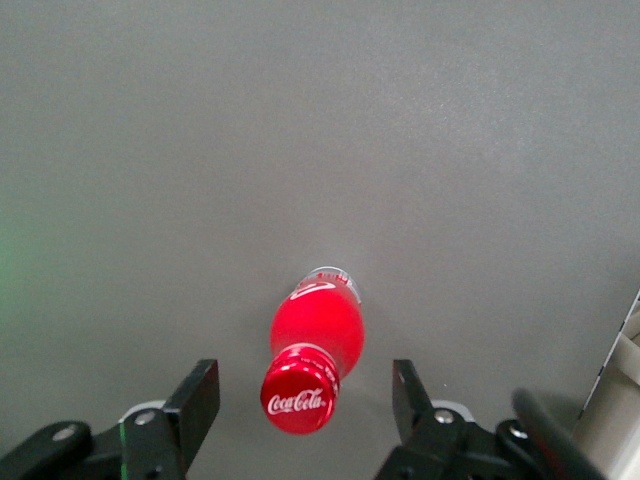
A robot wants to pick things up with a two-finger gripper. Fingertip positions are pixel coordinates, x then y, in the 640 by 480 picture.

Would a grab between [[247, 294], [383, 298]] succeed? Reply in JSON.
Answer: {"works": false, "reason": "misses"}

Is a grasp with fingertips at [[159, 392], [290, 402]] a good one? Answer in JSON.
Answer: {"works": false, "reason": "finger_hits_object"}

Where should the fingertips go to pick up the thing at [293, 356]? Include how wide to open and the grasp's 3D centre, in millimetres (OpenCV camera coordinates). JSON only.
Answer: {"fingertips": [[246, 336], [376, 376]], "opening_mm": 56, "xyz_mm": [-6, 48, 158]}

